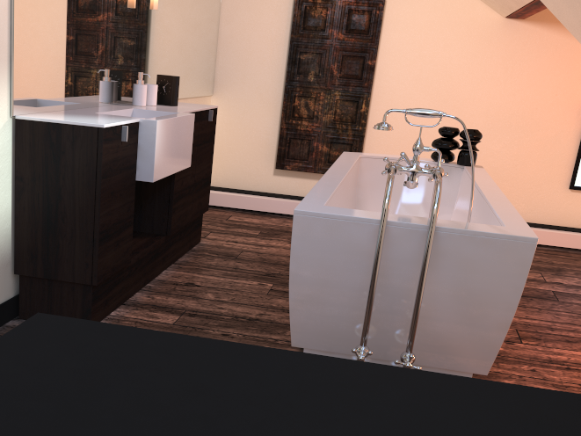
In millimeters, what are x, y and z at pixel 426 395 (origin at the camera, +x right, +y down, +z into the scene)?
(159, 208, 912)

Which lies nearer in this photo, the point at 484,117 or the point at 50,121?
the point at 50,121

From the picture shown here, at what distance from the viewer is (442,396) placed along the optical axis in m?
0.91

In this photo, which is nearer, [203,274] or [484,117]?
[203,274]

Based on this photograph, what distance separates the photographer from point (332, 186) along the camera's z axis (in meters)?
3.26

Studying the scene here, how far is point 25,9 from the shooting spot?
299 centimetres

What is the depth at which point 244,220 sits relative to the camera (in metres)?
5.72

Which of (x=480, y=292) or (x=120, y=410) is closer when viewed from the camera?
(x=120, y=410)

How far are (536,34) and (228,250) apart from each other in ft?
9.04

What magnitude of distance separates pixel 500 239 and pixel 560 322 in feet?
5.22

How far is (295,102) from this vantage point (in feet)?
19.6

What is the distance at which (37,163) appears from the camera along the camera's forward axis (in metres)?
3.02

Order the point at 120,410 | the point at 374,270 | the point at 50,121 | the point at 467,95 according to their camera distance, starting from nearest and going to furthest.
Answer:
the point at 120,410 < the point at 374,270 < the point at 50,121 < the point at 467,95

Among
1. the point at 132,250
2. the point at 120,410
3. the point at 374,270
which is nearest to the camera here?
the point at 120,410

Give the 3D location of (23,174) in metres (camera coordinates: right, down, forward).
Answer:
(-1.06, -0.17, 3.03)

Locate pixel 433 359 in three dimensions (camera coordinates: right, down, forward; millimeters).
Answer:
(526, 523, 2875)

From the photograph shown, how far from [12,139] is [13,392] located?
2.41 meters

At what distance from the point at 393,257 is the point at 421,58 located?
349 centimetres

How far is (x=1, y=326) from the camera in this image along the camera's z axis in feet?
10.1

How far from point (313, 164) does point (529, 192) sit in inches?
63.4

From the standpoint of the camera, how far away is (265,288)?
4012mm

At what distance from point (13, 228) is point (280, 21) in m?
3.39

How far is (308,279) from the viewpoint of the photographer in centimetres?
277
